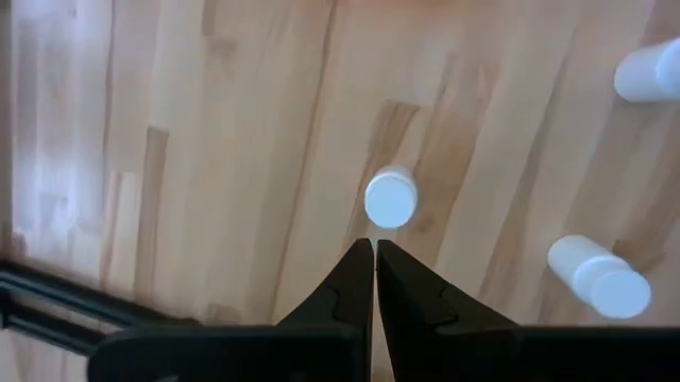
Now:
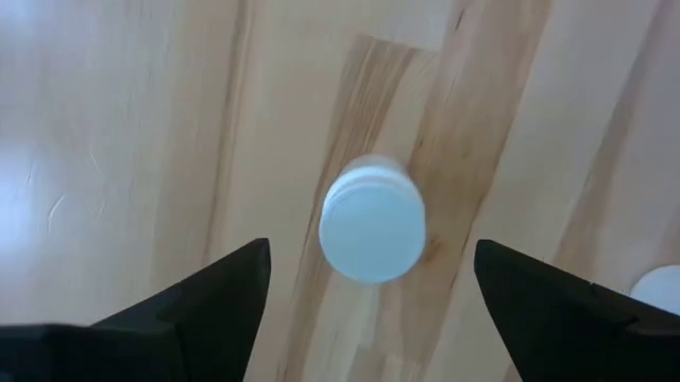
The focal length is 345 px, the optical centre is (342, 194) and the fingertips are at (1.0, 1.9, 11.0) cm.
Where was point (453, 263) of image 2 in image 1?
[439, 233]
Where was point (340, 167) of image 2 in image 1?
[374, 172]
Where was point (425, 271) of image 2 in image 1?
[421, 238]
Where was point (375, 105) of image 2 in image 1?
[395, 137]
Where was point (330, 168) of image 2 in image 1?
[368, 172]
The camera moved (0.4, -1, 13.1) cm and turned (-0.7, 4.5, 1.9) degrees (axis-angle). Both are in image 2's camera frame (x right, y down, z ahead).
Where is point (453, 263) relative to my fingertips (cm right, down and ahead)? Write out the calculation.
Match in image 1: (439, 233)
Lens distortion: small
Without the rotation = (439, 233) rotated by (0.7, -4.5, -1.9) degrees = (411, 225)
Disparity in x = 411 - 453 = -42 px
Pixels from centre = 411 - 342 = 69 px
Depth = (focal length * move right - pixels from centre * move ahead) / disparity = (345 * 0.4 - 69 * 13.1) / (-42) = (138 - 903.9) / (-42) = -765.9 / (-42) = 18.2 cm
Right of the camera = (x - centre x) * depth / focal length = (453 - 342) * 18.2 / 345 = 5.9 cm
Down from the camera = (y - centre y) * depth / focal length = (263 - 194) * 18.2 / 345 = 3.6 cm
From the fingertips = (right, down, depth) - fingertips = (5.9, 3.6, 18.2) - (1.0, 1.9, 11.0) = (4.9, 1.7, 7.2) cm
Is that point where the fingertips would close? no
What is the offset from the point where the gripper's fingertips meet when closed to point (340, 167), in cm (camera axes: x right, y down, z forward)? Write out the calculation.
Match in image 1: (374, 172)
Lens distortion: small
Without the rotation = (374, 172) rotated by (0.7, -4.5, -1.9) degrees = (346, 167)
Disparity in x = 346 - 340 = 6 px, too small to triangulate
Depth by eye: about 18.3 cm
Right of the camera = (x - centre x) * depth / focal length = (340 - 342) * 18.3 / 345 = -0.1 cm
Down from the camera = (y - centre y) * depth / focal length = (167 - 194) * 18.3 / 345 = -1.4 cm
From the fingertips = (right, down, depth) - fingertips = (-0.1, -1.4, 18.3) - (1.0, 1.9, 11.0) = (-1.1, -3.3, 7.3) cm
Is that point where the fingertips would close? no
